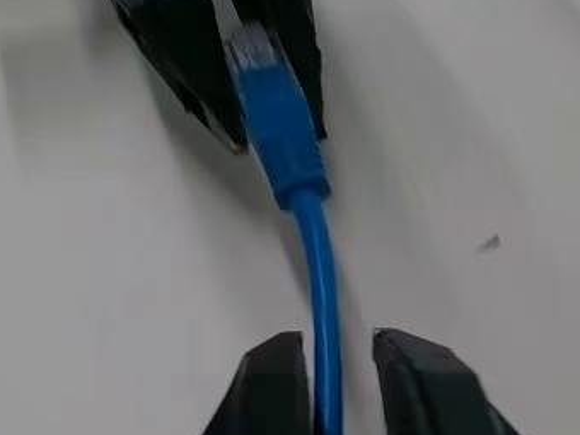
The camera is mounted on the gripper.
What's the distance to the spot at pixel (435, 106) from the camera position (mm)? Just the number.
185
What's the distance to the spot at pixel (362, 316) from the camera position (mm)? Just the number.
143
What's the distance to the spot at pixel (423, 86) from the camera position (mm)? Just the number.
191
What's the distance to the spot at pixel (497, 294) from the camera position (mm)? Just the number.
145
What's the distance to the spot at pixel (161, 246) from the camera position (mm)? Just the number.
156
